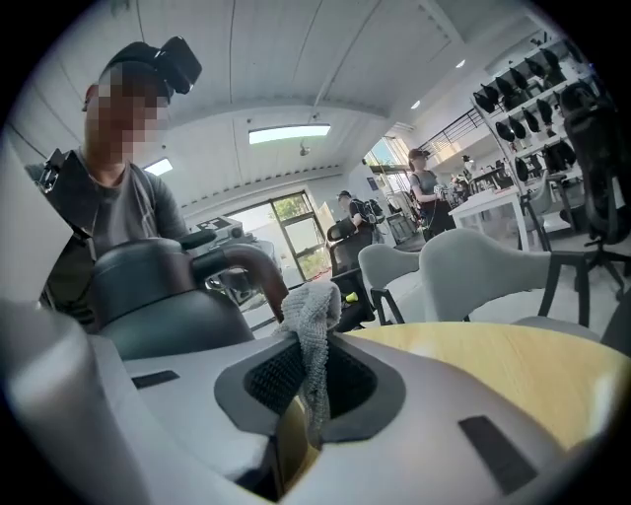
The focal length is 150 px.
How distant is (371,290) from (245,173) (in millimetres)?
3023

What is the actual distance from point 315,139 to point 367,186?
2.178 m

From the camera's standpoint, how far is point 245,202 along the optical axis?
118.51 inches

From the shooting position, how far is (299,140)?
2.245 metres

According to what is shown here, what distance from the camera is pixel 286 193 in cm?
347.2

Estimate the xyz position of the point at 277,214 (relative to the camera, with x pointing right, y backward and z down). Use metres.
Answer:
(-0.902, -3.400, -0.953)

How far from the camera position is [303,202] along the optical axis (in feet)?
11.942

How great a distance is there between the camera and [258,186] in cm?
295.6

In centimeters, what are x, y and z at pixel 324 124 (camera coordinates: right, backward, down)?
(13.1, -170.8, -183.9)

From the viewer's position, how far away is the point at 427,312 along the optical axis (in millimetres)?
356

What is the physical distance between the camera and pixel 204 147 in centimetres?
151.6

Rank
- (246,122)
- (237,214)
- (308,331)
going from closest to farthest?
(308,331)
(246,122)
(237,214)

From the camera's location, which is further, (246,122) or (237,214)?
(237,214)

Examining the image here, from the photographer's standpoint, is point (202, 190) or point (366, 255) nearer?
point (366, 255)

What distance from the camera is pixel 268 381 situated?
74mm

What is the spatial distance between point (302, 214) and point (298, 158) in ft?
4.291

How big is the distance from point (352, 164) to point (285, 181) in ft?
5.808
